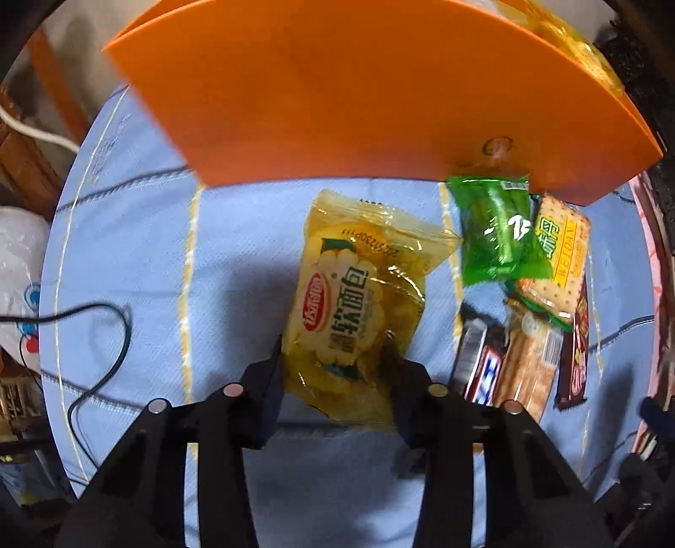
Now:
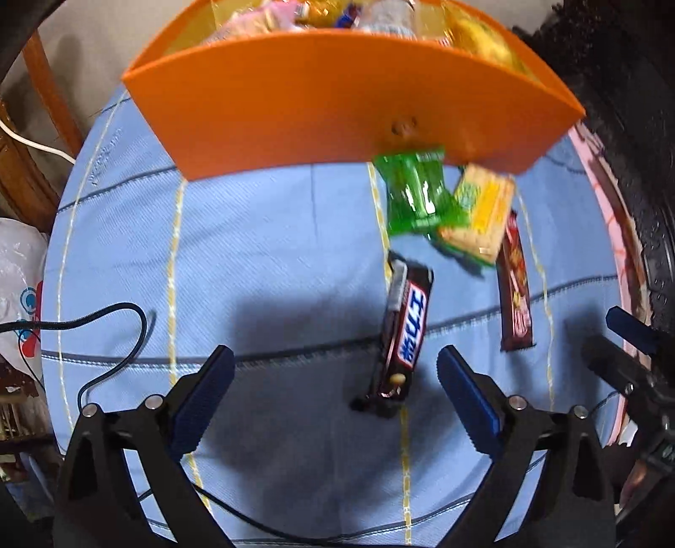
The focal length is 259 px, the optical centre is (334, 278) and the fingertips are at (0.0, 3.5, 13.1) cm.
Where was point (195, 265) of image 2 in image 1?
[214, 305]
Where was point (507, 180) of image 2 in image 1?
[583, 219]
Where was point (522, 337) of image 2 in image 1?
[576, 395]
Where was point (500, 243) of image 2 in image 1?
[577, 299]
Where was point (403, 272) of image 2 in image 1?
[482, 336]
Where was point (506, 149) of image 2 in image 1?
[584, 180]
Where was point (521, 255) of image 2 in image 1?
[586, 305]
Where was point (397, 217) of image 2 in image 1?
[474, 260]
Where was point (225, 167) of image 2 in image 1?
[255, 173]
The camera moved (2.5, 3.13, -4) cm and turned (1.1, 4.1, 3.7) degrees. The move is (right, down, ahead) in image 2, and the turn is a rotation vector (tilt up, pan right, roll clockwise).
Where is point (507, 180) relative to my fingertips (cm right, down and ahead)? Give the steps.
Same point in image 1: (583, 219)
Lens distortion: too large to triangulate
Depth by eye ≈ 17.3 cm
Right of the camera ≈ 14.8 cm
Down from the camera ≈ -8.4 cm
From the fingertips = (right, down, depth) - fingertips = (14.8, -8.4, 17.3) - (0.0, 3.5, 13.1) = (14.8, -11.9, 4.2) cm
Would closing now pinch that exact spot? no
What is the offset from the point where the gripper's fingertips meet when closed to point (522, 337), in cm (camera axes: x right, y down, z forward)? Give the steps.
Same point in image 1: (576, 395)
Lens distortion: too large to triangulate
Depth by eye ≈ 16.0 cm
Right of the camera ≈ 14.7 cm
Down from the camera ≈ 4.6 cm
From the fingertips = (right, down, depth) - fingertips = (14.7, 4.6, 16.0) - (0.0, 3.5, 13.1) = (14.7, 1.1, 2.9) cm
Would closing now pinch that exact spot? no
